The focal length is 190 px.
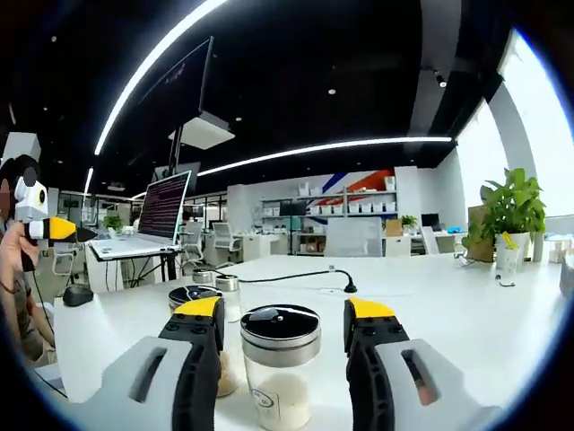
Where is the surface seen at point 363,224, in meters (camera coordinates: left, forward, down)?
(-0.610, 1.387, 0.081)

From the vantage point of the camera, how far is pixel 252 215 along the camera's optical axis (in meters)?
5.63

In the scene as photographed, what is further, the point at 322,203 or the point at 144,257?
the point at 322,203

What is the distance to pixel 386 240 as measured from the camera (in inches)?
99.71

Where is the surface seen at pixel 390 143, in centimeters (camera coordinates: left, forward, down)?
(-248.2, 374.4, -168.3)

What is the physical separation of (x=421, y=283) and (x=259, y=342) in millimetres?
568

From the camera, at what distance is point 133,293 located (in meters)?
0.35

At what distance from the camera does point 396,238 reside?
2417 millimetres

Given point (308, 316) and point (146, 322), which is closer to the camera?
point (308, 316)

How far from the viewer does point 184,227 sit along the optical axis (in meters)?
2.63

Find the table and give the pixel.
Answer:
[466, 314]

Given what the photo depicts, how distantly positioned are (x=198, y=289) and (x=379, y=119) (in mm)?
3740

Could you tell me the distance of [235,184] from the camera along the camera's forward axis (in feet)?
18.46

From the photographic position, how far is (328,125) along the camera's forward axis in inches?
129.72

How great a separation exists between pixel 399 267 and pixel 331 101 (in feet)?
9.10

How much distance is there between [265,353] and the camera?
87mm

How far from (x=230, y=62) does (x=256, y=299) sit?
247.7 cm

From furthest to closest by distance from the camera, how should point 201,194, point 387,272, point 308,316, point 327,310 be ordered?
point 201,194 > point 387,272 > point 327,310 > point 308,316
